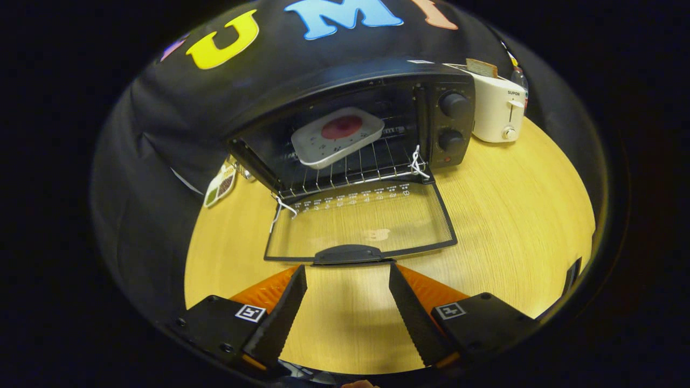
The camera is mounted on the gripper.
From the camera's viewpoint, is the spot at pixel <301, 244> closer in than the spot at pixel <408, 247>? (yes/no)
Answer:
No
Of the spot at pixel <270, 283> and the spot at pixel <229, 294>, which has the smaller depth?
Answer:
The spot at pixel <270, 283>
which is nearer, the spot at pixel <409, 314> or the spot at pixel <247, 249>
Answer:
The spot at pixel <409, 314>
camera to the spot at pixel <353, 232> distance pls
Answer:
24.0 cm
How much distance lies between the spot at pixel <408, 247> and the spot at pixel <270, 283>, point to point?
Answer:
16.7 cm
